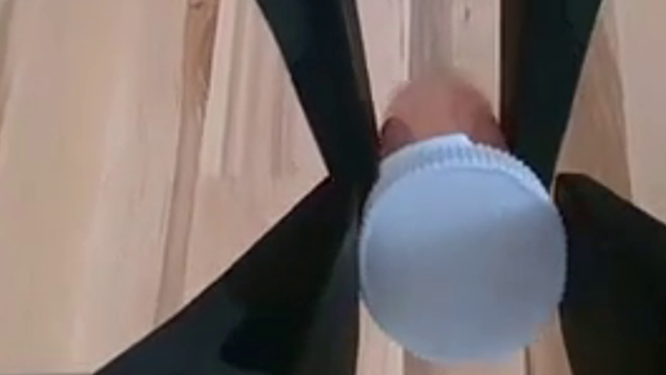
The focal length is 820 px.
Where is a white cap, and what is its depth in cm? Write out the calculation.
Pixel: (463, 237)
Edges: (462, 137), (462, 361)
Size in the image = 361 - 137 = 224 px
Physical size ≈ 2.8 cm
Depth = focal length × physical size / size in the image = 820 × 2.8 / 224 = 10.2 cm
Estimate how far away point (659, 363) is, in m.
0.071
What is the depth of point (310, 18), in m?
0.127
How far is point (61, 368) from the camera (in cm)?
30.8
